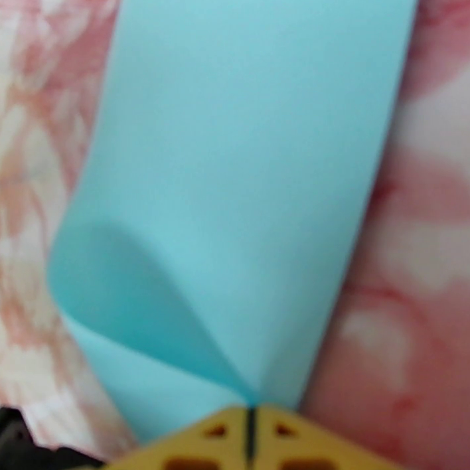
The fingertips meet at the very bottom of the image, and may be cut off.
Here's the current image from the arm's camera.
Please report the left/right offset of the partly light-blue paper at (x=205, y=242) from the gripper. Reply in plain English.
The left/right gap between the gripper fingers and the partly light-blue paper measures 1.3 cm left.

Point the gripper at the partly light-blue paper: going by the camera picture, up or down? Reply in plain English.
To point straight at the partly light-blue paper, the robot's hand shifts in its camera picture up.

how far ahead along the gripper direction is the partly light-blue paper
Reply in plain English.
To be level with the partly light-blue paper, the gripper must still advance 2.5 cm.

